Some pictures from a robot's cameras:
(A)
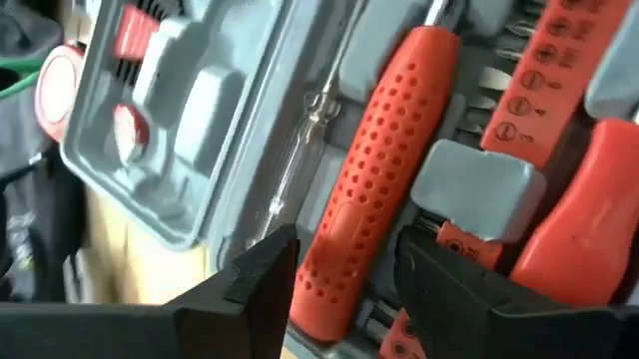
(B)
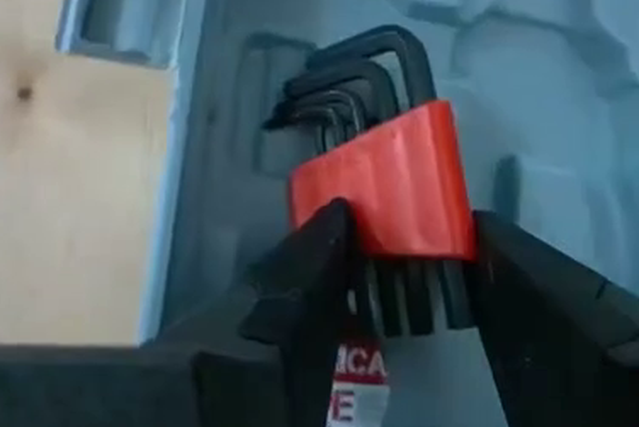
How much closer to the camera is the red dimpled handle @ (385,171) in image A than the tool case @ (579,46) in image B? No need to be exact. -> 7cm.
